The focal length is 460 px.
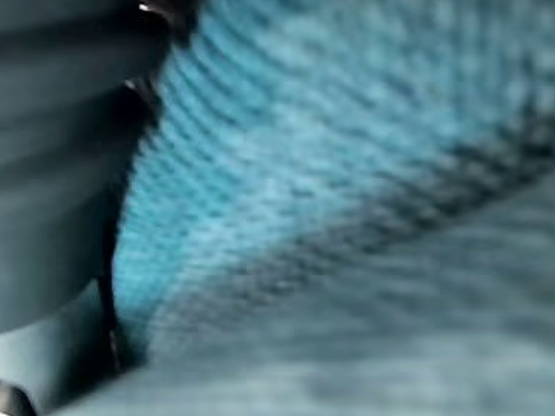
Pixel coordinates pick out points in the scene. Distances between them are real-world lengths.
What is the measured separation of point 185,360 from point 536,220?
47mm

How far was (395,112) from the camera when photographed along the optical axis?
61 millimetres

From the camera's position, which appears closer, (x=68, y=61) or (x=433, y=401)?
(x=433, y=401)

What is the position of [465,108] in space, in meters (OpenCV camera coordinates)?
(0.025, -0.014, 0.063)

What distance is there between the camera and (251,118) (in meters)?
0.069

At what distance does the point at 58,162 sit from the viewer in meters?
0.064

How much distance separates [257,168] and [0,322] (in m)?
0.056

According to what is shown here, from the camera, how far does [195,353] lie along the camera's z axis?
0.215ft

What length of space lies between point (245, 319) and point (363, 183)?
0.98 inches

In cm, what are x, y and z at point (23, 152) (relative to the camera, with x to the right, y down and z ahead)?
(-3.6, -0.8, 6.2)

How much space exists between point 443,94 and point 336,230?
46 millimetres

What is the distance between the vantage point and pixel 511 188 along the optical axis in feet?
0.193

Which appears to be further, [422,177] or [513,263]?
[422,177]

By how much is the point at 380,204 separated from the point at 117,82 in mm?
42

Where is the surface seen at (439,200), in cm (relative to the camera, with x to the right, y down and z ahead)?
(2.2, -0.1, 6.4)

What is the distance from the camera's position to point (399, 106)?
2.62 inches

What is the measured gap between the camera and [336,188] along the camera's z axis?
0.220 ft

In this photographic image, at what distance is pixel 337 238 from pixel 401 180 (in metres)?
0.013

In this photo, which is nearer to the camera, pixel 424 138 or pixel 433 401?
pixel 433 401

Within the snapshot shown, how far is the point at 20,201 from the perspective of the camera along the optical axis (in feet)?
0.210

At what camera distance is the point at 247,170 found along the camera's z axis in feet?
0.239
